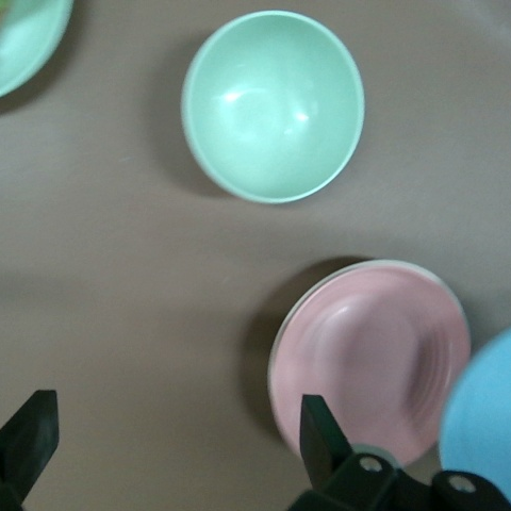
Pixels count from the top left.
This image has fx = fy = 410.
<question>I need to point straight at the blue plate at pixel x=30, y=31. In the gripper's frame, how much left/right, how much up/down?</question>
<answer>Left 12.3 centimetres, up 22.2 centimetres.</answer>
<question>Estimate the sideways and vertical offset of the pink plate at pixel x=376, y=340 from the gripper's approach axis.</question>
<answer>Right 17.1 centimetres, down 3.3 centimetres.</answer>
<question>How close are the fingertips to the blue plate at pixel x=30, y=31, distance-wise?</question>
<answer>~30.3 centimetres.</answer>
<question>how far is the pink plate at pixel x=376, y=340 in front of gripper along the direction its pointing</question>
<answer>~22.1 centimetres.</answer>
